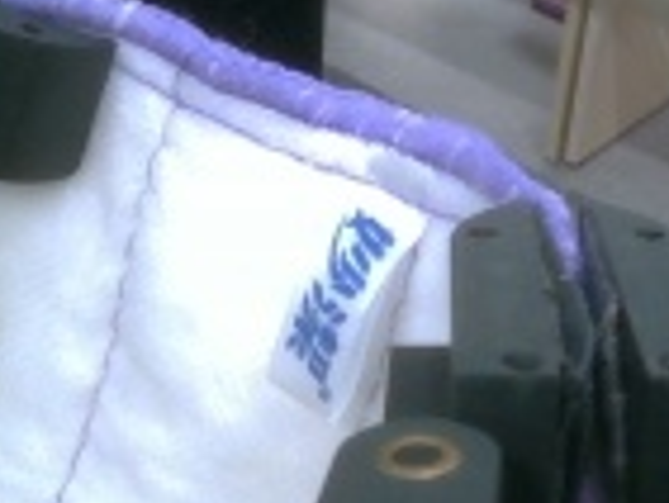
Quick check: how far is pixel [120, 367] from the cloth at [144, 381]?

5 millimeters.

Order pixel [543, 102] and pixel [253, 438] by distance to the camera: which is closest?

Pixel [253, 438].

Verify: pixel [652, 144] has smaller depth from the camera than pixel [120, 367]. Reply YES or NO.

NO.

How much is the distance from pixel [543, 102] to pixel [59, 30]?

1879 millimeters.

